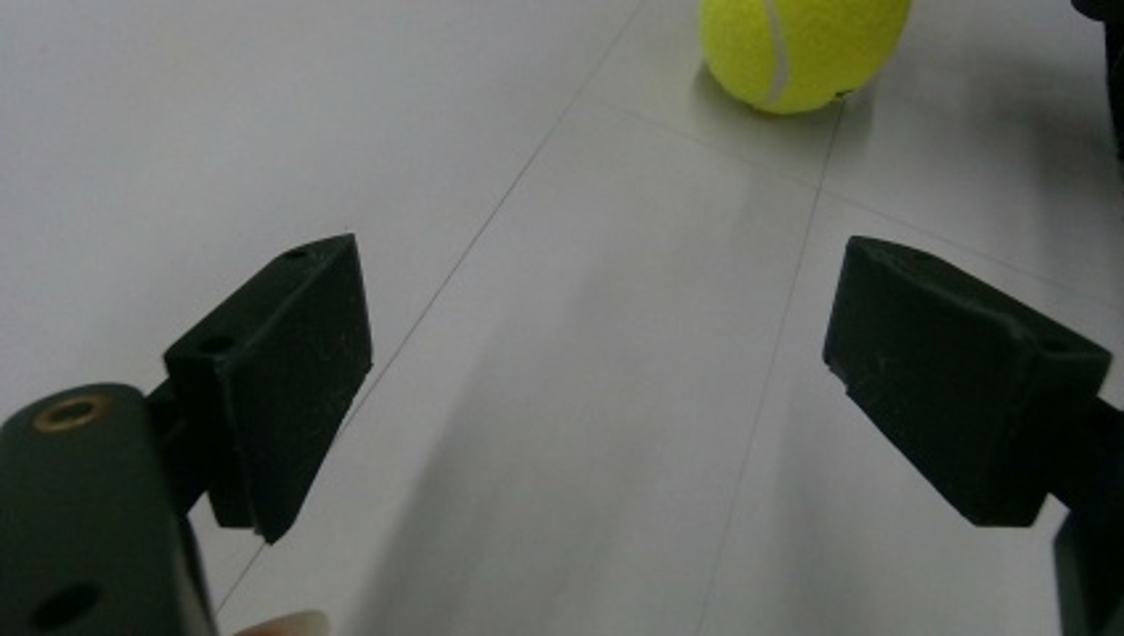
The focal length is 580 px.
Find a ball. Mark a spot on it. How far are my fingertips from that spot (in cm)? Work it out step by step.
Where the fingertips would meet: pixel (587, 293), depth ≈ 10.8 cm
Ball: pixel (804, 49), depth ≈ 17.7 cm
Ahead = object depth − fingertip depth = 17.7 − 10.8 = 6.9 cm
Right of the fingertips ≈ 7.0 cm
Down from the fingertips ≈ -7.9 cm
Straight-line distance = √(ahead² + right² + down²) = √(6.9² + 7.0² + (-7.9)²) = 12.6 cm
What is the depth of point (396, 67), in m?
0.207
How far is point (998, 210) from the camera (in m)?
0.206
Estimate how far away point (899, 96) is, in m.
0.235
